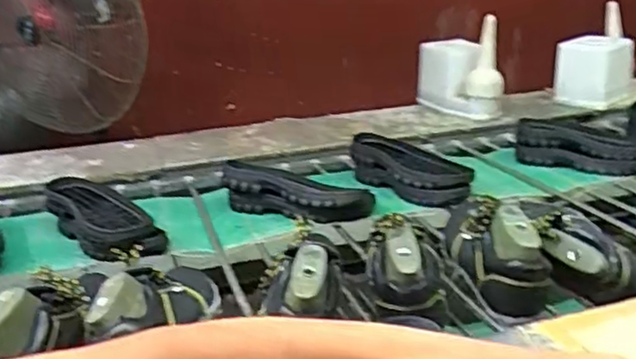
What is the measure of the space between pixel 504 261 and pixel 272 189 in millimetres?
489

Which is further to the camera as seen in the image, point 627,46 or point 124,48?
point 627,46

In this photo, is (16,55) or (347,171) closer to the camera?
(347,171)

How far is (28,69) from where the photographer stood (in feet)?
5.59

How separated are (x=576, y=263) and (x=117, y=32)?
1092mm

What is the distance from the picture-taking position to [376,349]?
342 mm

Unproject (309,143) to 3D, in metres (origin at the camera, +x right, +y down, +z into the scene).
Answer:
(-0.020, -0.087, 1.635)

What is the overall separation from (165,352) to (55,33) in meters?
1.38

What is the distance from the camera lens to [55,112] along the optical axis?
172.5 cm

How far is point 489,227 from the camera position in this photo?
0.90 meters

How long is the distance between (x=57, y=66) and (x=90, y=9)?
183 mm

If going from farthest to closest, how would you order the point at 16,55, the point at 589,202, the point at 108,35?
the point at 16,55 → the point at 108,35 → the point at 589,202

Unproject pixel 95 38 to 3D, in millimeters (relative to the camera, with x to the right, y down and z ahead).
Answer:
(-510, -323, 1539)

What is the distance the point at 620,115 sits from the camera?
1.80m

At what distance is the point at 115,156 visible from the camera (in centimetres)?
147.8

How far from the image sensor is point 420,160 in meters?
1.33

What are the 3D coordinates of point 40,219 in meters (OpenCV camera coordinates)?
(-0.486, 0.070, 1.178)

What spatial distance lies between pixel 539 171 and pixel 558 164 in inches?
1.71

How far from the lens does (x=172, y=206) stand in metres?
1.32

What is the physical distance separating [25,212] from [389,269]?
76.3 cm

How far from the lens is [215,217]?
49.88 inches

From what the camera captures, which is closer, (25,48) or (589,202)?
(589,202)

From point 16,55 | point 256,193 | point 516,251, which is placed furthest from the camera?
point 16,55
